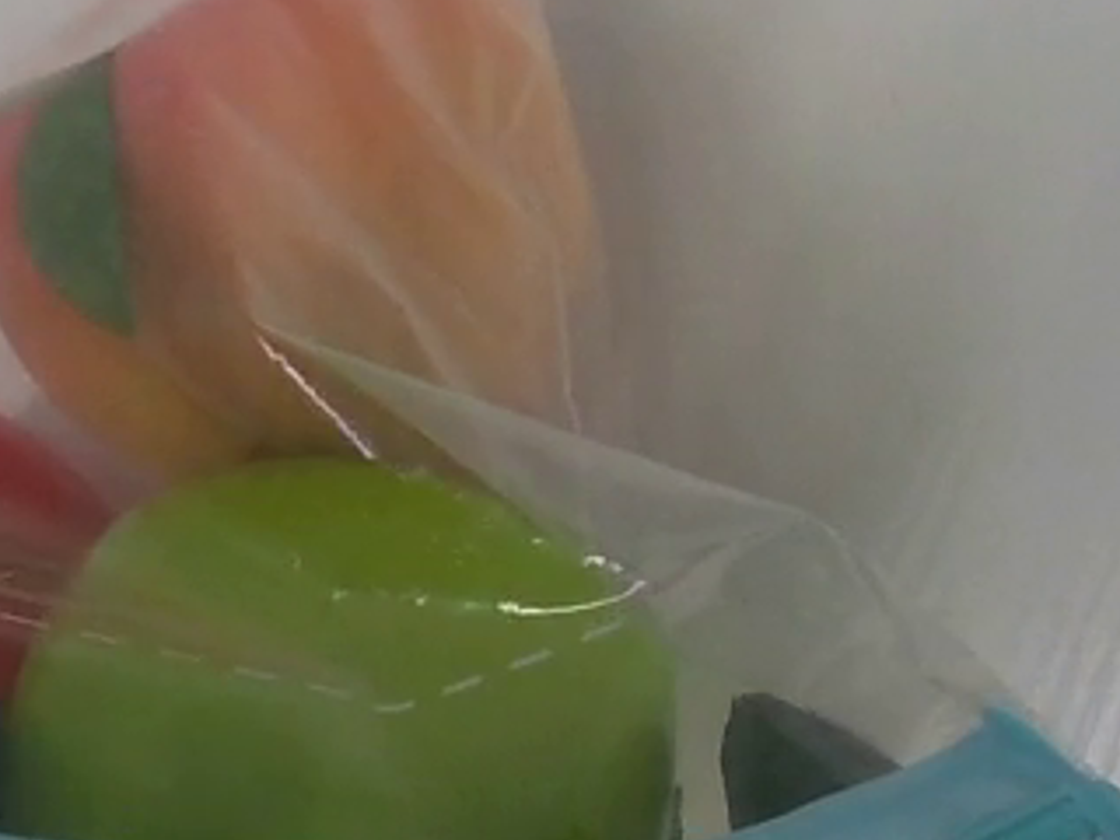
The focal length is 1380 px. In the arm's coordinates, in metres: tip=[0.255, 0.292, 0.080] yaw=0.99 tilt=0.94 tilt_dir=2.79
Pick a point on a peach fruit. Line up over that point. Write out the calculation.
Peach fruit: pixel (288, 141)
Where the gripper would land: (361, 722)
Gap right in the picture ≈ -0.012 m
Gap up in the picture ≈ 0.067 m
Picture right, in the arm's axes = (cos(yaw), sin(yaw)) = (cos(0.99), sin(0.99)) = (0.549, 0.836)
Picture up, in the arm's axes = (-sin(yaw), cos(yaw)) = (-0.836, 0.549)
Move = gap right · picture right + gap up · picture up = -0.012 · (0.549, 0.836) + 0.067 · (-0.836, 0.549) = (-0.063, 0.027) m
Target = tip + move = (0.255, 0.292) + (-0.063, 0.027) = (0.192, 0.319) m
Distance to move = √((-0.063)² + 0.027²) = 0.069 m
Lined up before the move (within 0.02 m)? 0.069 ≥ 0.02, so no
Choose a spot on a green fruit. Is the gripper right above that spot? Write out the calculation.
Green fruit: pixel (341, 701)
Where the gripper would land: (361, 722)
Gap right in the picture ≈ 0.006 m
Gap up in the picture ≈ 0.004 m
Picture right, in the arm's axes = (cos(yaw), sin(yaw)) = (cos(0.99), sin(0.99)) = (0.549, 0.836)
Picture up, in the arm's axes = (-sin(yaw), cos(yaw)) = (-0.836, 0.549)
Move = gap right · picture right + gap up · picture up = 0.006 · (0.549, 0.836) + 0.004 · (-0.836, 0.549) = (0.000, 0.007) m
Target = tip + move = (0.255, 0.292) + (0.000, 0.007) = (0.255, 0.299) m
Distance to move = √(0.000² + 0.007²) = 0.007 m
Lined up (within 0.02 m)? 0.007 < 0.02, so yes
